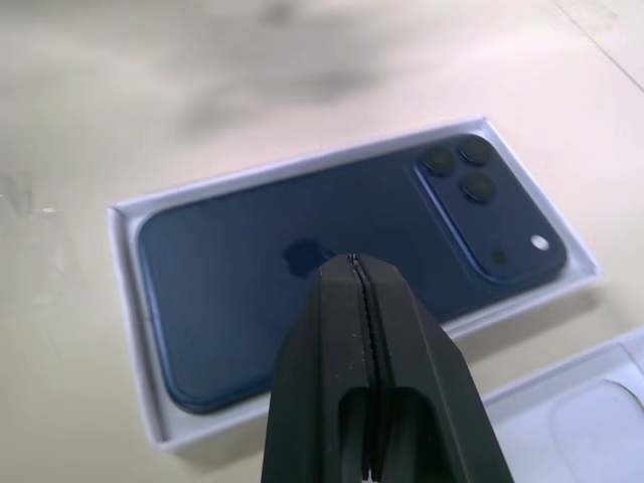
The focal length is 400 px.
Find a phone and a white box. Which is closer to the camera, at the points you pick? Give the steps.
Phone: at (441, 210), depth ≈ 16.9 cm
White box: at (175, 430), depth ≈ 12.8 cm
Depths: 12.8 < 16.9
Closer: white box
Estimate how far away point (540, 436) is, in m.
0.14
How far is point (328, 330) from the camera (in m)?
0.07
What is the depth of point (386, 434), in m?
0.06
